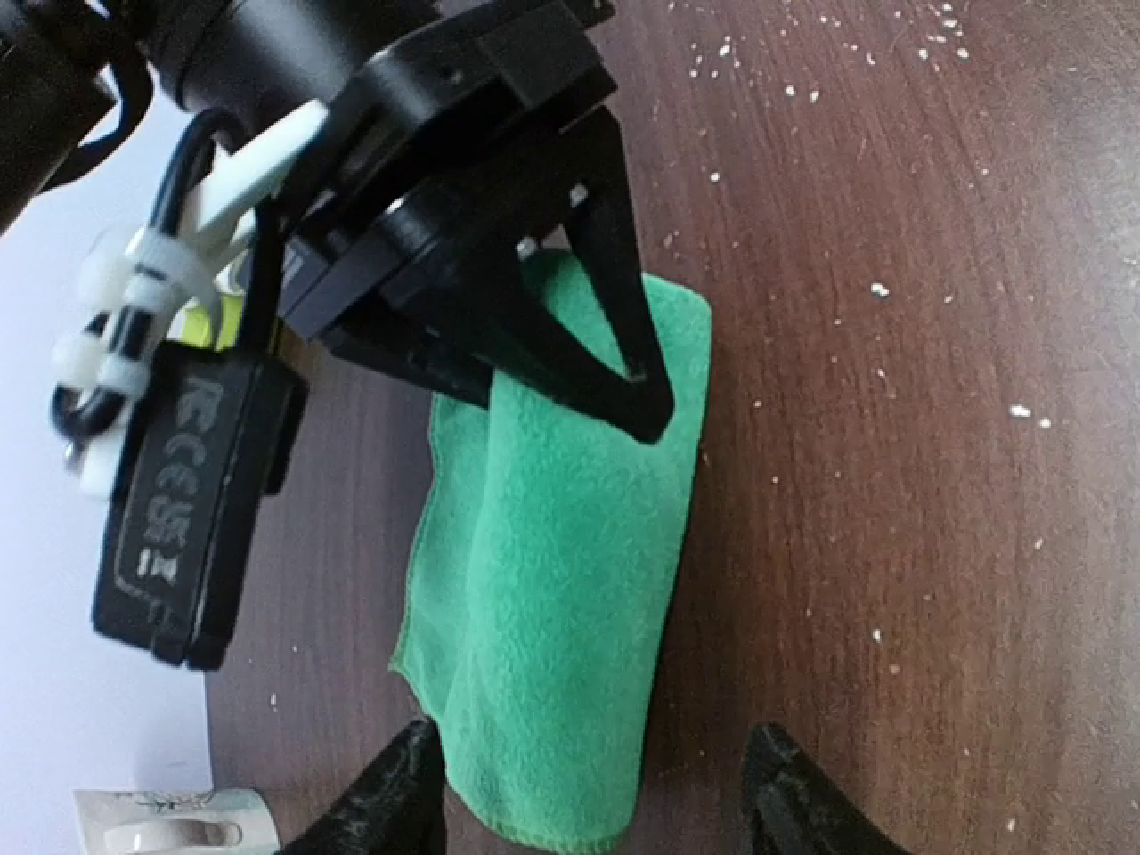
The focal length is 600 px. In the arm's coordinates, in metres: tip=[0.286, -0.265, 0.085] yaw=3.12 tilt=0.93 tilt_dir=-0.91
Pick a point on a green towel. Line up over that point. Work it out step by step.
Green towel: pixel (553, 526)
Where the gripper would land: (767, 692)
Offset right in the picture ~ -0.026 m
Offset up in the picture ~ 0.043 m
Picture right, in the arm's axes = (cos(yaw), sin(yaw)) = (cos(3.12), sin(3.12)) = (-1.000, 0.022)
Picture up, in the arm's axes = (-sin(yaw), cos(yaw)) = (-0.022, -1.000)
Move = offset right * picture right + offset up * picture up = -0.026 * (-1.000, 0.022) + 0.043 * (-0.022, -1.000) = (0.025, -0.044) m
Goal = tip + move = (0.286, -0.265) + (0.025, -0.044) = (0.311, -0.309) m
Length of the move = sqrt(0.025**2 + (-0.044)**2) = 0.051 m
Lined up before the move (within 0.02 m)? 0.051 >= 0.02, so no
